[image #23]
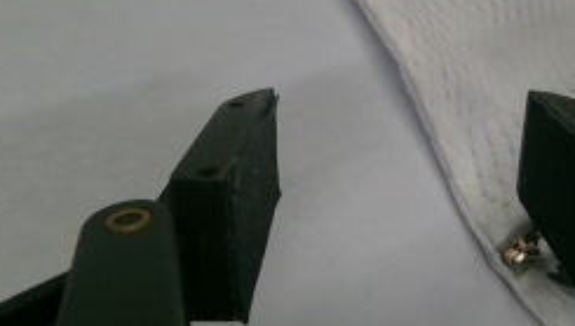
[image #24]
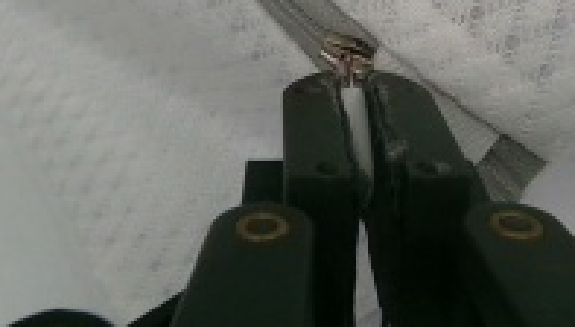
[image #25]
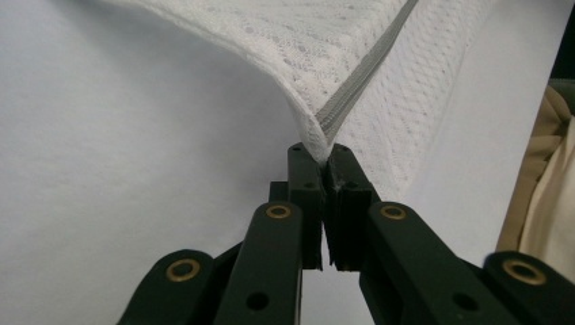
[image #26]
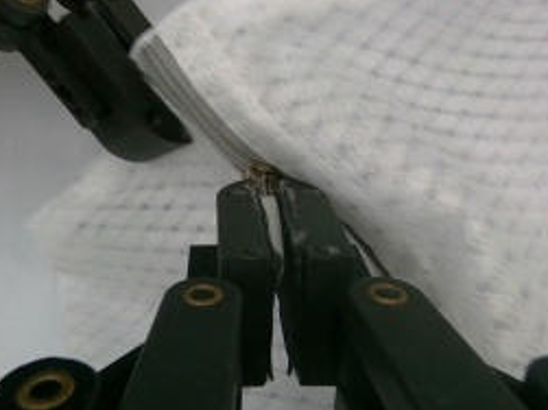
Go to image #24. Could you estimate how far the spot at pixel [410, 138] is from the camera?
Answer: The spot at pixel [410, 138] sits 8.1cm from the camera.
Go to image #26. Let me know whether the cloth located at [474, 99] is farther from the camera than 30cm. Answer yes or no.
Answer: No
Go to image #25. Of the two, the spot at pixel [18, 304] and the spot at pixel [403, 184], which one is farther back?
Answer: Between the spot at pixel [18, 304] and the spot at pixel [403, 184], the object deeper in the scene is the spot at pixel [403, 184].
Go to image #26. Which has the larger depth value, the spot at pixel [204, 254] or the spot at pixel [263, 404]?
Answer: Of the pair the spot at pixel [204, 254] and the spot at pixel [263, 404], the one farther out is the spot at pixel [263, 404].
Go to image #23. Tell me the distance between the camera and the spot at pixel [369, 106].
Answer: Looking through the camera, the spot at pixel [369, 106] is about 15.7cm away.
